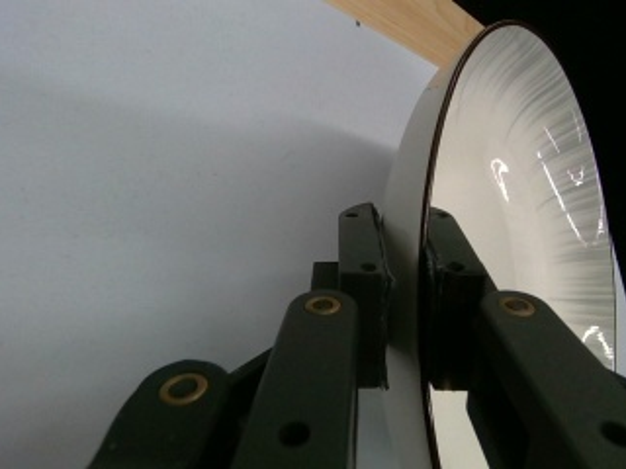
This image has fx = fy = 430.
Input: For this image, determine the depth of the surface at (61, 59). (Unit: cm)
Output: 11.4
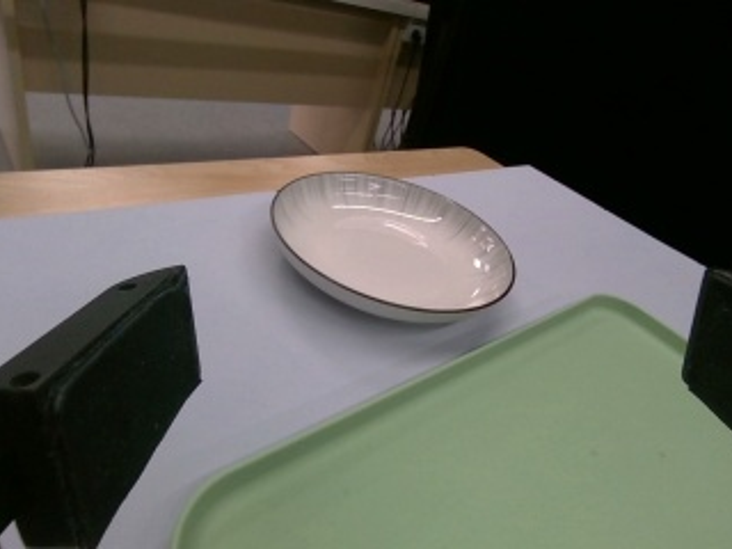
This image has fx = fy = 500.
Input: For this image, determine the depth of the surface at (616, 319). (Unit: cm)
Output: 40.0
